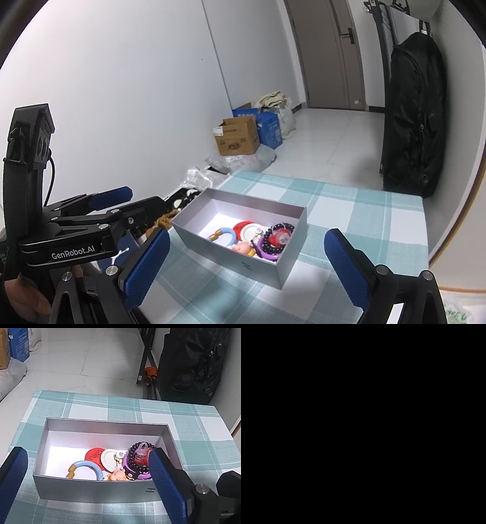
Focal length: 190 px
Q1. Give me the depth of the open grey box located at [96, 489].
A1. 21.2 centimetres

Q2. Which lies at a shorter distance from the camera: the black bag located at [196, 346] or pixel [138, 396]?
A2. the black bag located at [196, 346]

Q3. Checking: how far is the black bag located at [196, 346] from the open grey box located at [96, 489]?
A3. 46.6 centimetres

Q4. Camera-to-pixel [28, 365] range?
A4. 122.9 centimetres

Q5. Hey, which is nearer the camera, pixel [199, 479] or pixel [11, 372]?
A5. pixel [199, 479]

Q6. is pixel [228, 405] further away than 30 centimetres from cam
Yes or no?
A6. yes

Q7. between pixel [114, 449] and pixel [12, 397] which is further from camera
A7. pixel [12, 397]

